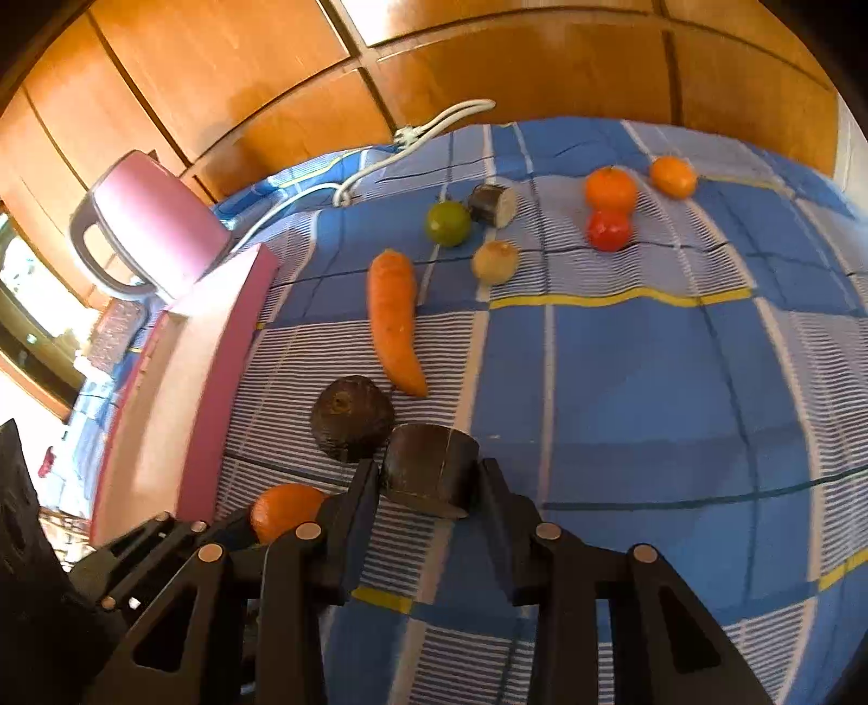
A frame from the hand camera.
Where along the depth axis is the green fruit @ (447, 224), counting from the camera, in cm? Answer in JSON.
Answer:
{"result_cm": 20.8}
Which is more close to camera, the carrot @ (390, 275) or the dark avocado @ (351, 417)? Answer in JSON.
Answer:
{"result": "dark avocado"}
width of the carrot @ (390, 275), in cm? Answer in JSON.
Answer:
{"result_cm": 2.3}
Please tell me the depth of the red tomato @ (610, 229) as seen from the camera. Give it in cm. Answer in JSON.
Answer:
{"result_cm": 16.2}
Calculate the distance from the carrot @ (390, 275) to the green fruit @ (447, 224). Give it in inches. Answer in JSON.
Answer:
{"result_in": 2.3}
